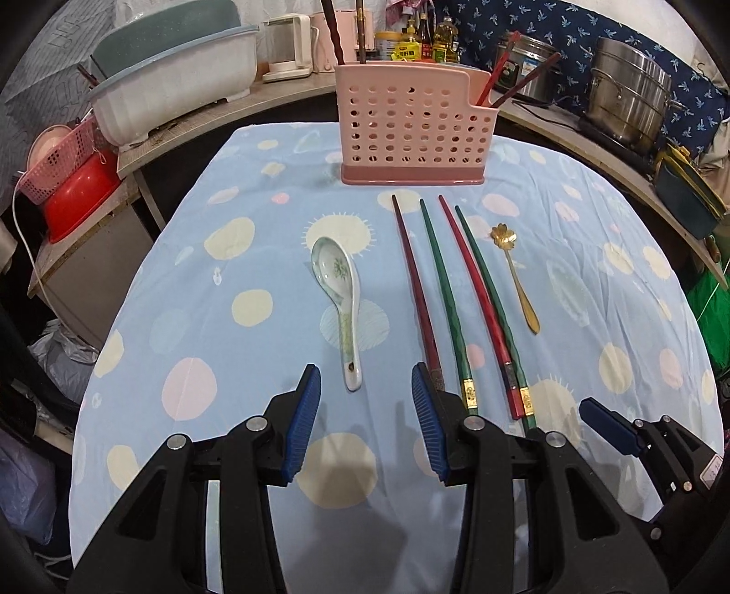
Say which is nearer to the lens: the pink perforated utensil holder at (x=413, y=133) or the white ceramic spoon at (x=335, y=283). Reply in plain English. Should be the white ceramic spoon.
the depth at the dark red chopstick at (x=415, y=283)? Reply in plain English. Approximately 21.9 cm.
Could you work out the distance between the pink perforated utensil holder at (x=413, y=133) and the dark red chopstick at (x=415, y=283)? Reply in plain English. I get 17.4 cm.
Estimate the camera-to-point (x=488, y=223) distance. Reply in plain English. Around 26.9 cm.
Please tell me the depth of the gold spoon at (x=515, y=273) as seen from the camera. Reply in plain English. About 22.7 cm from the camera.
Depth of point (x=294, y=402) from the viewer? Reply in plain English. Around 9.1 cm.
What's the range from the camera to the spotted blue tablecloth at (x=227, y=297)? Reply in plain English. About 21.1 cm.
